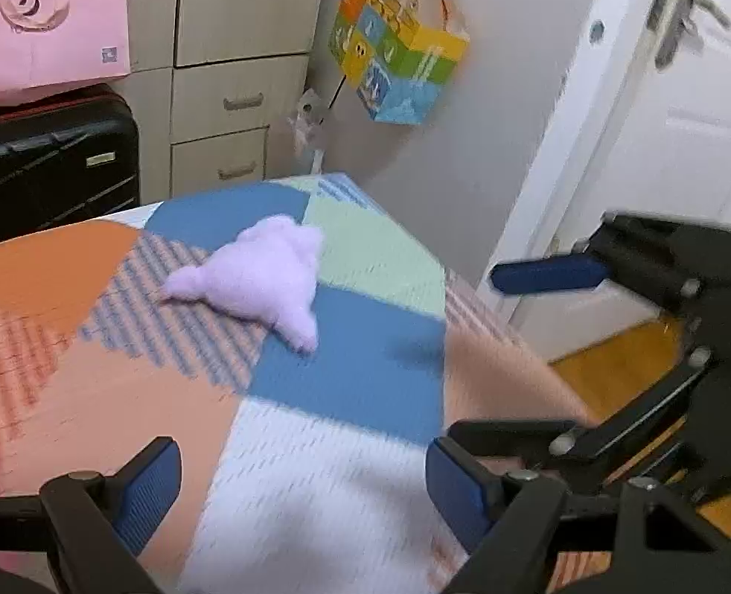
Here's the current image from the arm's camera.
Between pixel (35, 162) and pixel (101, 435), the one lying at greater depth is pixel (35, 162).
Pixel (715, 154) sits 110.0 centimeters from the camera.
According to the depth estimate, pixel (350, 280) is 42.9 centimeters from the camera.
